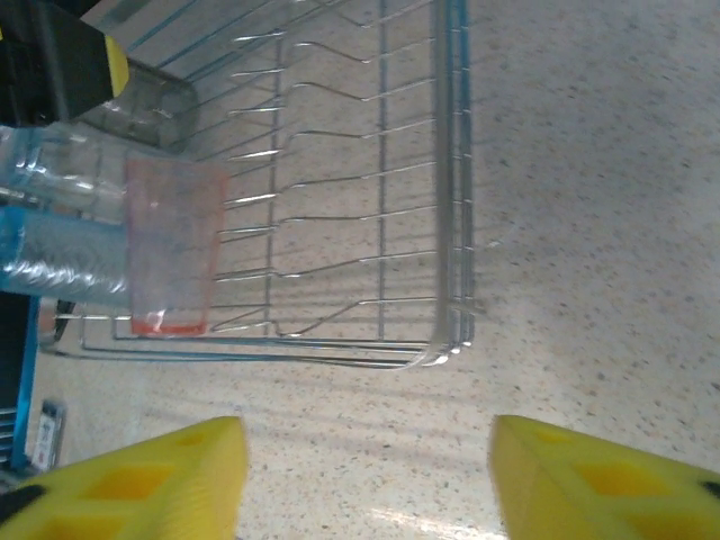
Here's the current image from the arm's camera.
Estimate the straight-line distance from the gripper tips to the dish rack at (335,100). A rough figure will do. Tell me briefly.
34 centimetres from the fingertips.
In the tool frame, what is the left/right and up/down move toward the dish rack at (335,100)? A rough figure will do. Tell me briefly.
Move 3 centimetres left and 4 centimetres up.
